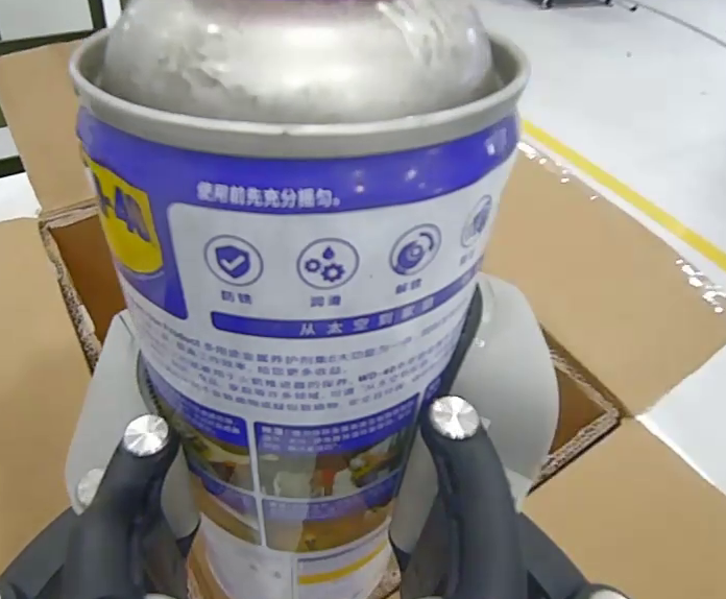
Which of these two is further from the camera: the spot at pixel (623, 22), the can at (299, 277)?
the spot at pixel (623, 22)
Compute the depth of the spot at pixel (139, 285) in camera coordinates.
about 2.8 in
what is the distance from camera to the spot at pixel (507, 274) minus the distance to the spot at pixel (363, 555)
about 8.3 in
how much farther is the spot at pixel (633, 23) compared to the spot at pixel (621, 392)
about 124.8 in
